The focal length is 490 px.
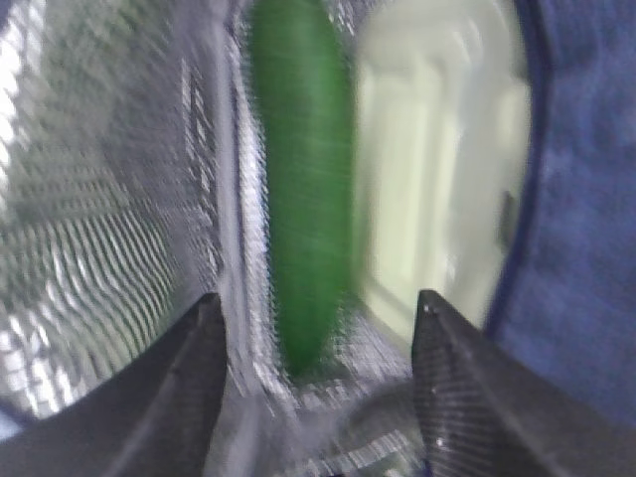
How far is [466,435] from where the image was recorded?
0.084 m

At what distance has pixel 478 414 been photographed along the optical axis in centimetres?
7.8

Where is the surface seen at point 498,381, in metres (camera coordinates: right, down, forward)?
(0.029, 0.026, 0.080)

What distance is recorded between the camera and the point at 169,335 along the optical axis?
0.096m

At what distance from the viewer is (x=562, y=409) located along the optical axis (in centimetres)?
7.2

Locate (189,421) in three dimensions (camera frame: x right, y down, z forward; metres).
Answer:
(-0.024, 0.038, 0.092)

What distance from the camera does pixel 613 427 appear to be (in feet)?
0.219

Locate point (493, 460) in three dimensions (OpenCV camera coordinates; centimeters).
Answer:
(2.5, 3.5, 7.2)

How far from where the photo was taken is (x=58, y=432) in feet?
0.216

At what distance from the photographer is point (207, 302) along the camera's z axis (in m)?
0.112

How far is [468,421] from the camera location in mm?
83

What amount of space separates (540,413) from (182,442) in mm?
60

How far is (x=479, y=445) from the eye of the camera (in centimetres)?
7.8

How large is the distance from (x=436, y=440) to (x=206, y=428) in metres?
0.048
